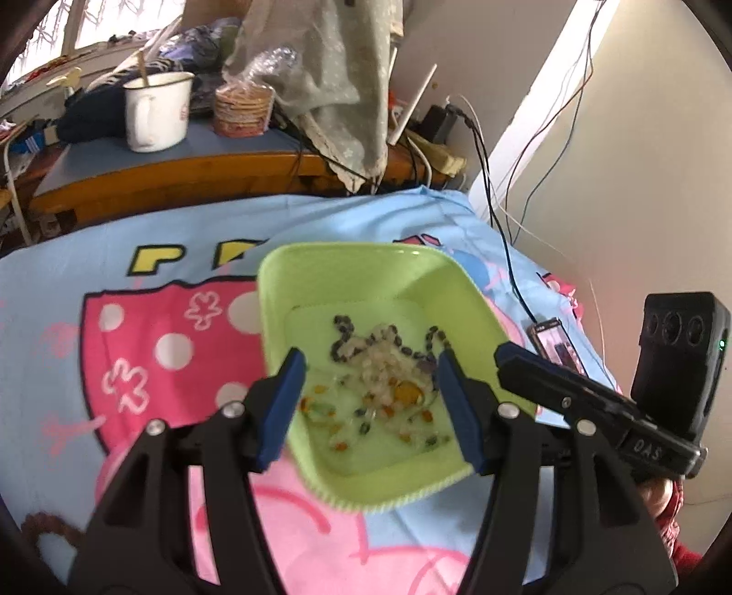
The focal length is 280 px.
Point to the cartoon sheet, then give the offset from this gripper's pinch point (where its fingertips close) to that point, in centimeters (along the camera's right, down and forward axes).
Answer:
(137, 366), offset (-15.6, 1.7, 0.5)

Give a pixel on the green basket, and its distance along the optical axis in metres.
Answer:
(348, 249), 0.207 metres

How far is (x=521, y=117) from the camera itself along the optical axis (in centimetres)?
36.6

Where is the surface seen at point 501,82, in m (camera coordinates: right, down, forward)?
(0.226, -0.356, 0.350)

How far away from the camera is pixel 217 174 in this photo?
276 millimetres

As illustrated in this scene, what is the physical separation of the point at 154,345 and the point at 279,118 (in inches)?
13.08

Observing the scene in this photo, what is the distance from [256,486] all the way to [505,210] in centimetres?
62.1

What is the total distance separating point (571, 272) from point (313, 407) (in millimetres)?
525

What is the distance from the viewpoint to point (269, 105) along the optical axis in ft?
0.96

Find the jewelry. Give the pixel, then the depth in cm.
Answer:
(384, 366), 19.9 cm

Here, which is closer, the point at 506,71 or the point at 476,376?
the point at 476,376

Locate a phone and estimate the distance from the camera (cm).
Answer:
[556, 343], 28.9 cm

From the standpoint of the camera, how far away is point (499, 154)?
1.393 ft

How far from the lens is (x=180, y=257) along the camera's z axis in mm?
209

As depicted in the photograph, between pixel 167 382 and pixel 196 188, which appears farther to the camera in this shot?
pixel 196 188

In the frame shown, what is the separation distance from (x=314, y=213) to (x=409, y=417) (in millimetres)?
236

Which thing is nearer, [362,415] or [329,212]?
[362,415]

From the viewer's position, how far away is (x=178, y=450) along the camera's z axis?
5.9 centimetres

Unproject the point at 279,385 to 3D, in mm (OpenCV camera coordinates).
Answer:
(-31, 33, 89)

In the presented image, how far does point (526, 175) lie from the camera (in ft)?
1.59

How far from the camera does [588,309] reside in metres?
0.43
